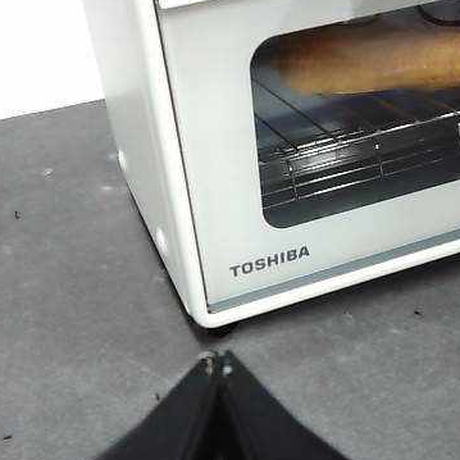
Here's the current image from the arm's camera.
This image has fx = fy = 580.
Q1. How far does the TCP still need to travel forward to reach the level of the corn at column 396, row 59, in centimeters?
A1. Estimated 21.6 cm.

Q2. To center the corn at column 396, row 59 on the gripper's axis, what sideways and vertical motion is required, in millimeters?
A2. In the tool frame, pointing the fingers straight at the corn at column 396, row 59 calls for a shift of 92 mm to the right and 59 mm up.

